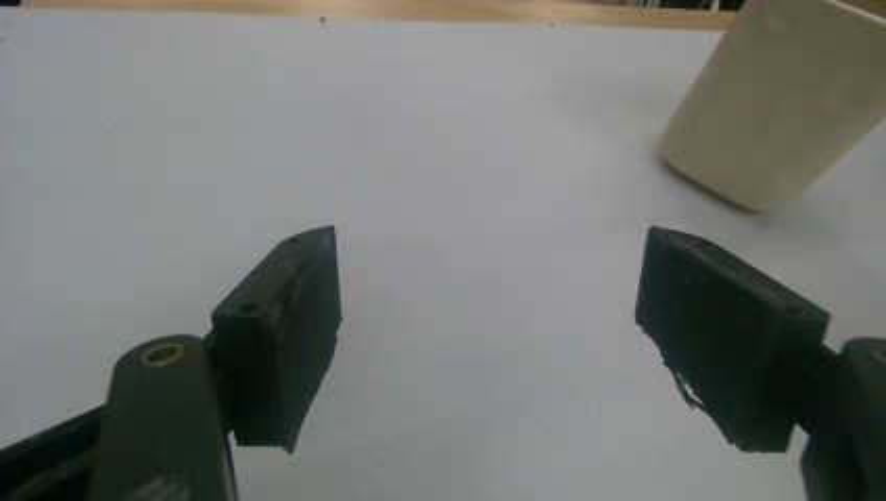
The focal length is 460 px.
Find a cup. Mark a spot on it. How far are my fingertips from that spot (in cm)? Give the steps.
Where the fingertips would meet: pixel (483, 258), depth ≈ 11.2 cm
Cup: pixel (780, 99), depth ≈ 22.3 cm
Ahead = object depth - fingertip depth = 22.3 - 11.2 = 11.1 cm
Right of the fingertips ≈ 15.7 cm
Down from the fingertips ≈ -7.7 cm
Total distance = sqrt(ahead^2 + right^2 + down^2) = sqrt(11.1^2 + 15.7^2 + (-7.7)^2) = 20.7 cm
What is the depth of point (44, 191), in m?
0.193
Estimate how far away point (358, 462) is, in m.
0.144
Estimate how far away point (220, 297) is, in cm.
17.4
